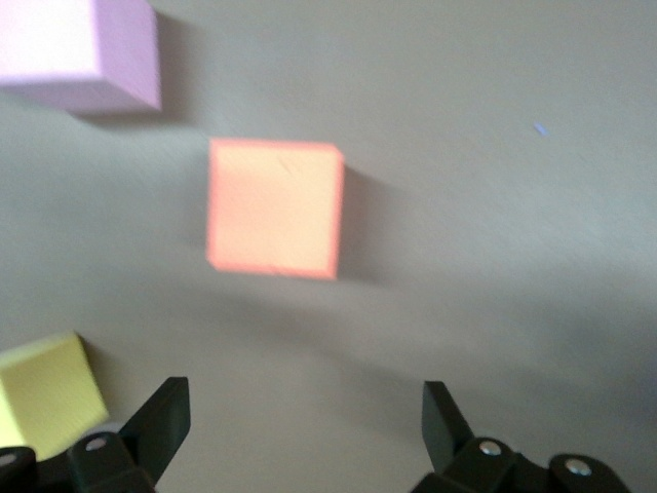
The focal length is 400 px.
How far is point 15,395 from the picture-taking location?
0.21 meters

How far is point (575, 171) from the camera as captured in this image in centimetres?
23.6

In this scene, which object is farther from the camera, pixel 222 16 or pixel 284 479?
pixel 284 479

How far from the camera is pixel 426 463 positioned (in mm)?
260

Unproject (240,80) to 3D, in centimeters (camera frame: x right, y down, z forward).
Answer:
(-5.6, -10.4, 24.2)

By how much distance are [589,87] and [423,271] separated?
145 mm

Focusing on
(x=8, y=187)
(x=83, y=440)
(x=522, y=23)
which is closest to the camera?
(x=83, y=440)

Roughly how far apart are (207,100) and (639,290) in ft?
0.95

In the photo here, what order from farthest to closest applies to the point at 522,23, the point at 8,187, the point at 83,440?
the point at 8,187 → the point at 522,23 → the point at 83,440

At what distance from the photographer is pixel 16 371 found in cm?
21.8

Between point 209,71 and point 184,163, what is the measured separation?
0.06 meters

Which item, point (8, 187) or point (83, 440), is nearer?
point (83, 440)

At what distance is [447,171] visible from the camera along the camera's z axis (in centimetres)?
24.1

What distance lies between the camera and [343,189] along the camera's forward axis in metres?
0.24

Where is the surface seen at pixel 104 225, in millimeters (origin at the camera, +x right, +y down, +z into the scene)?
(-148, -17, 257)

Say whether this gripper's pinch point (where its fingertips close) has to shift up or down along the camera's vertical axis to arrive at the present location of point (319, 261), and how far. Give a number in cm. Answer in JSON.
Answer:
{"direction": "up", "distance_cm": 5.7}

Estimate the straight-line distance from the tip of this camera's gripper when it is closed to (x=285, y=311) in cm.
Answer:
9.6

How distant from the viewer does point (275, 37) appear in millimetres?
239

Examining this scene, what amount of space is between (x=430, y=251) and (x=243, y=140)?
0.441 ft

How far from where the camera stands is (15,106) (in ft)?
0.83

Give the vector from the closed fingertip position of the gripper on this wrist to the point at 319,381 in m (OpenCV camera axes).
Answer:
(0.002, 0.023, 0.095)

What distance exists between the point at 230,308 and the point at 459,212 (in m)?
0.16

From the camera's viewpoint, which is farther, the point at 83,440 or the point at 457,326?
the point at 457,326

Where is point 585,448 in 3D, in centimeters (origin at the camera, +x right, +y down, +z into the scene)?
(16.3, 12.7, 25.3)

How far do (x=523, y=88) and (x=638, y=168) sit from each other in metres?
0.08

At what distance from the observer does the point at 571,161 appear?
0.24 metres

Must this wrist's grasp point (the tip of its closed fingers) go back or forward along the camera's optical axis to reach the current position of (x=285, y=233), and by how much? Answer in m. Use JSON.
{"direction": "forward", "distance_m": 0.022}
